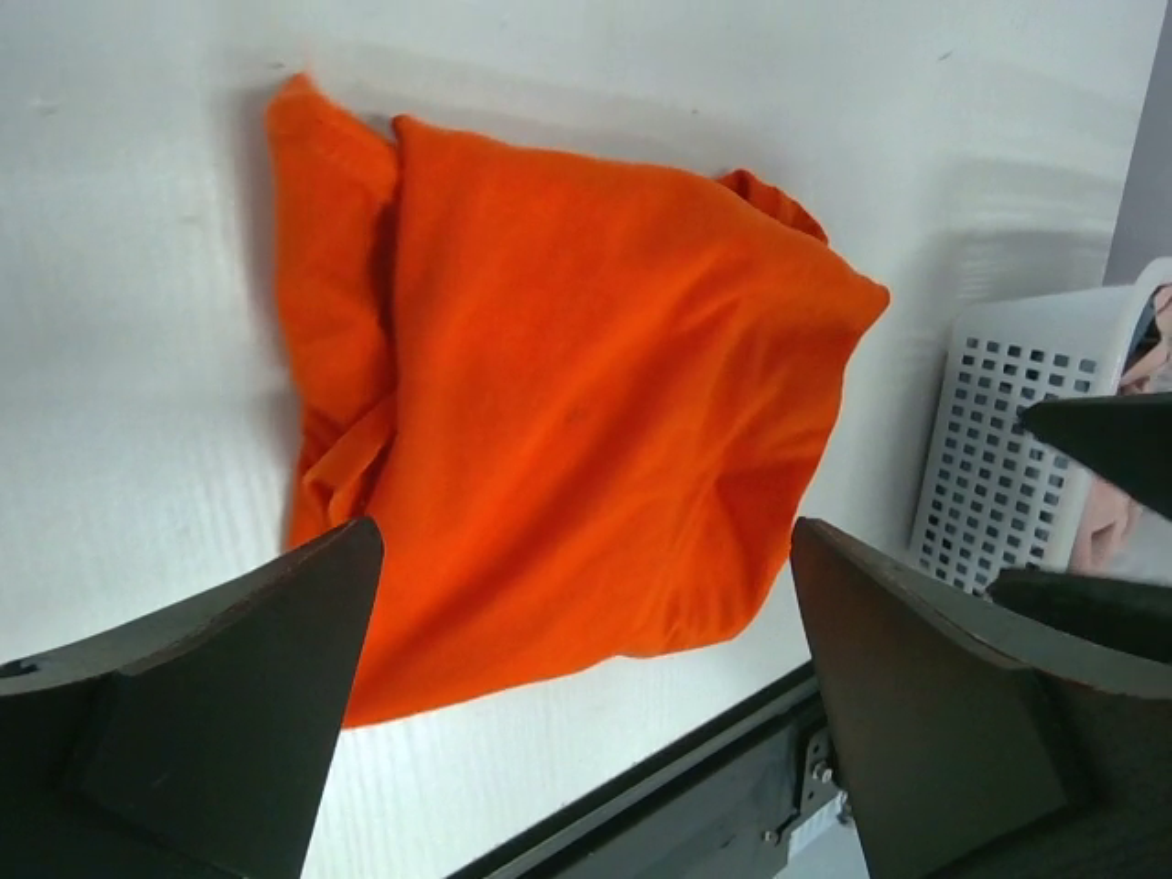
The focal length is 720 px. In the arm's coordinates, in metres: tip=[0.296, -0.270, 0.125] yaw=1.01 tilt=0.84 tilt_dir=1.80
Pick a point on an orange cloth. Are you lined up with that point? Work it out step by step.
Orange cloth: at (568, 365)
Spot straight below the gripper: (406, 434)
Offset right in the image ≈ 0.057 m
Offset up in the image ≈ 0.013 m
Image right, in the arm's axes = (cos(yaw), sin(yaw)) = (cos(1.01), sin(1.01)) = (0.532, 0.847)
Image up, in the arm's axes = (-sin(yaw), cos(yaw)) = (-0.847, 0.532)
Move = offset right · image right + offset up · image up = 0.057 · (0.532, 0.847) + 0.013 · (-0.847, 0.532) = (0.019, 0.055) m
Target = tip + move = (0.296, -0.270) + (0.019, 0.055) = (0.315, -0.215) m
Length of the move = √(0.019² + 0.055²) = 0.058 m
Lined up (within 0.02 m)? 0.058 ≥ 0.02, so no
